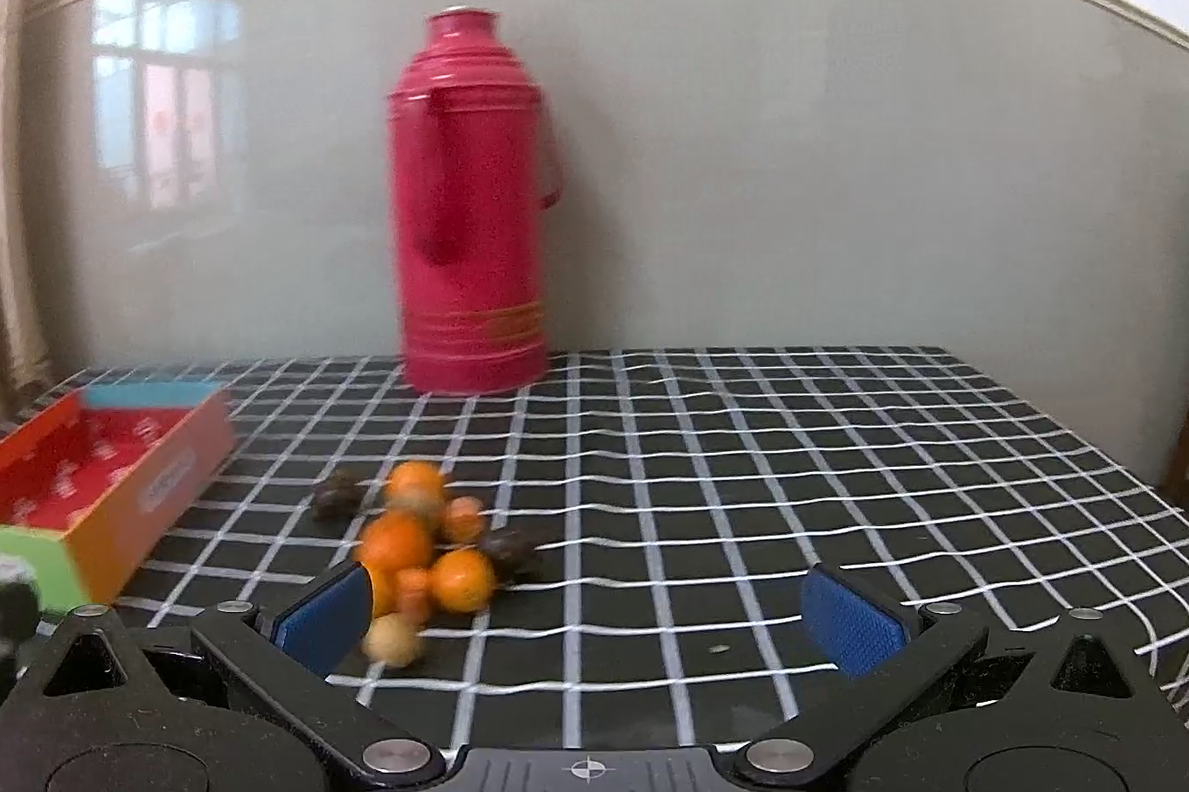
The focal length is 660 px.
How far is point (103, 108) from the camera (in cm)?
59.2
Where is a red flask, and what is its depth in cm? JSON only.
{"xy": [465, 107], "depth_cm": 50.0}
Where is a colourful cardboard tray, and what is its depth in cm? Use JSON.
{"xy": [72, 498], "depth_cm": 38.2}
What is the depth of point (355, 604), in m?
0.117
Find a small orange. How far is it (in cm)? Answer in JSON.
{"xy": [465, 580], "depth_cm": 30.6}
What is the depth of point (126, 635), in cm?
7.0
